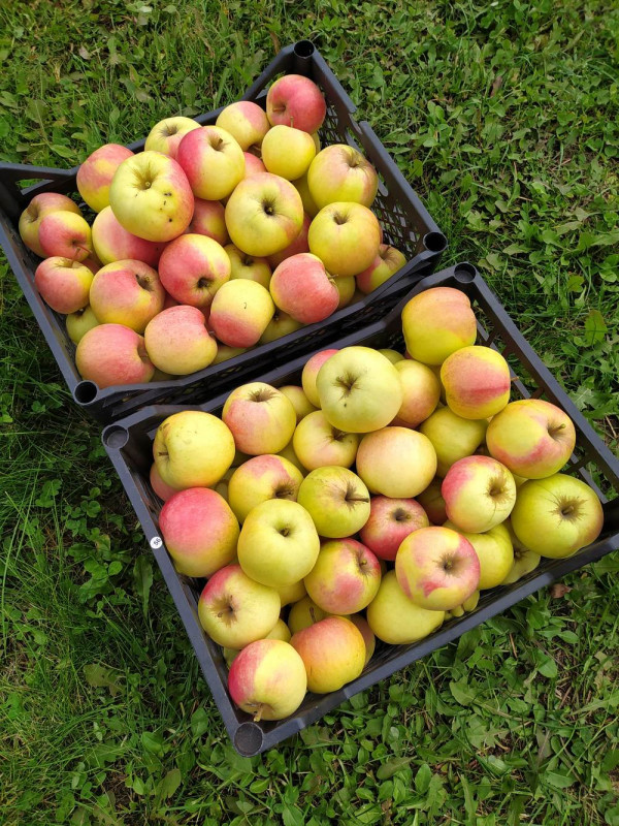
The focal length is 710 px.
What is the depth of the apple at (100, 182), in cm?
76.8
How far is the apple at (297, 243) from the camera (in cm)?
77.0
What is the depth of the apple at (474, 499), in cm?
61.5
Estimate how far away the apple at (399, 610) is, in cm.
63.1
